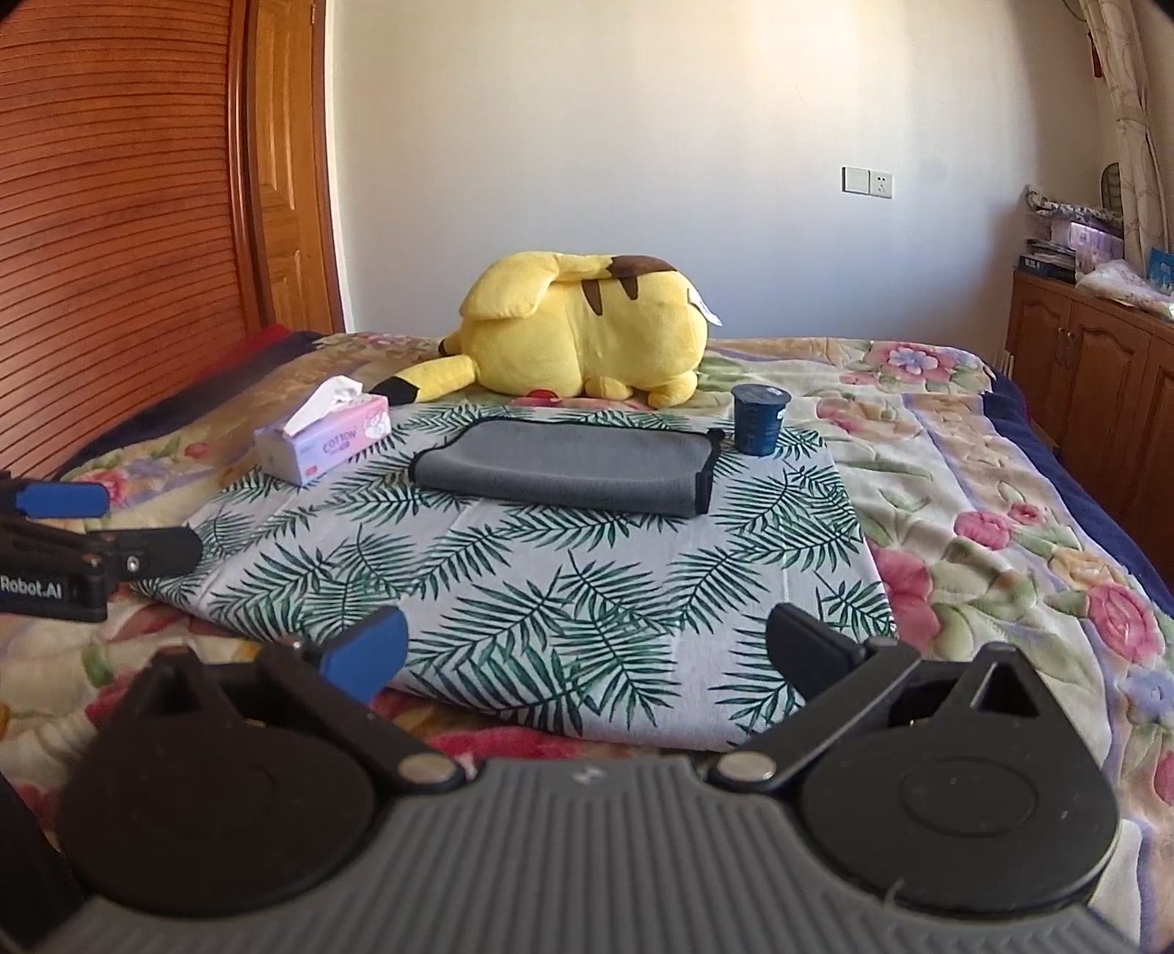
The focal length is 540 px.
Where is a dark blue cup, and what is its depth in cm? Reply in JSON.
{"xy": [760, 405], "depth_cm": 55.5}
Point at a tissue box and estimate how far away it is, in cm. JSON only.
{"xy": [299, 459], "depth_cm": 52.4}
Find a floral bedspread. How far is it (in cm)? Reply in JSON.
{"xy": [980, 555], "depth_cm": 41.9}
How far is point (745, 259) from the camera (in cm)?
158.4
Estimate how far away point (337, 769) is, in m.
0.05
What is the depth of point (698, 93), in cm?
135.3
